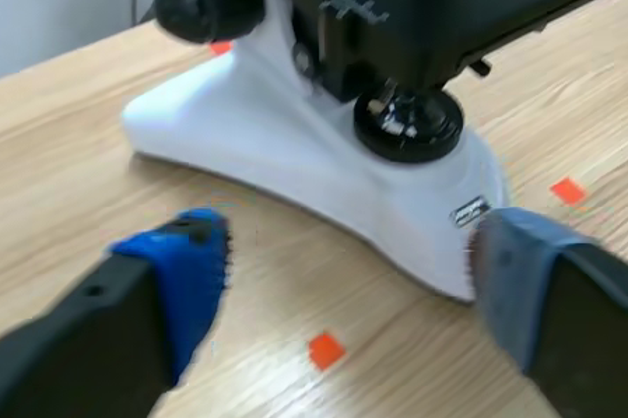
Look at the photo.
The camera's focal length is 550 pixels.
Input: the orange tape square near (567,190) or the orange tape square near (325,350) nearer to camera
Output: the orange tape square near (325,350)
